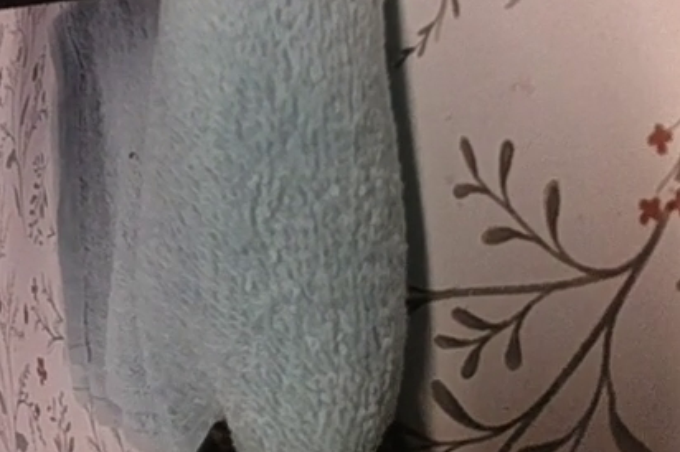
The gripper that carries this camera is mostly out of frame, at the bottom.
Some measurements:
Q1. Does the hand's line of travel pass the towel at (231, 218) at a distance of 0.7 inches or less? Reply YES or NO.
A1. NO

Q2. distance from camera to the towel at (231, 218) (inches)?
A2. 3.6 inches

